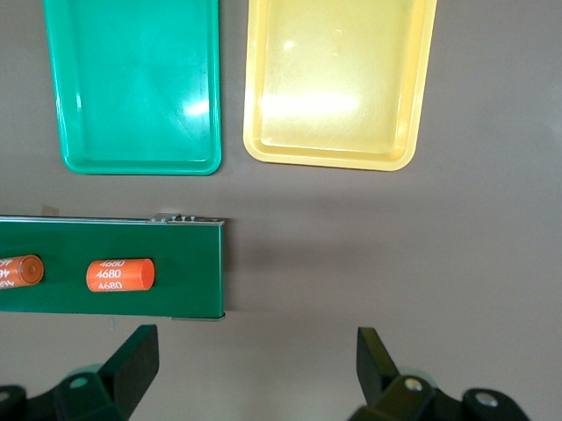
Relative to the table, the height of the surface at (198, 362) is 0.0 cm.
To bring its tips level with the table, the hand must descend 40.6 cm.
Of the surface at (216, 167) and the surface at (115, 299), the surface at (216, 167) is lower.
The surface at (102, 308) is 6.9 cm above the table.
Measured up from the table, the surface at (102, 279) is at 9.5 cm.
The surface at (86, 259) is 6.7 cm above the table.
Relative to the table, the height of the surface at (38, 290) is 6.8 cm.
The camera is 55.4 cm above the table.
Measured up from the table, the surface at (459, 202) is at 0.0 cm.
